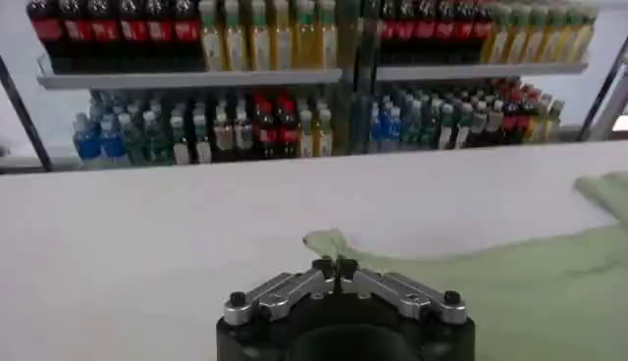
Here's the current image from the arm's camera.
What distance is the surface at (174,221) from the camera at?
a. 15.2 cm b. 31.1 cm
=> b.
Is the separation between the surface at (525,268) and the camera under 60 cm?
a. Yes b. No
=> a.
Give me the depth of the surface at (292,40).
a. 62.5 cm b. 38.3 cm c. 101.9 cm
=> c.
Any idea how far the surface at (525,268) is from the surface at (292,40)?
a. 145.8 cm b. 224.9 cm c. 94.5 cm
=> c.
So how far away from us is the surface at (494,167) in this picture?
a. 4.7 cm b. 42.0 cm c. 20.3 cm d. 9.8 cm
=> b.
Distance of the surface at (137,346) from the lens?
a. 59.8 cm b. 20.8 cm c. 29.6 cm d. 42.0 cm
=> b.
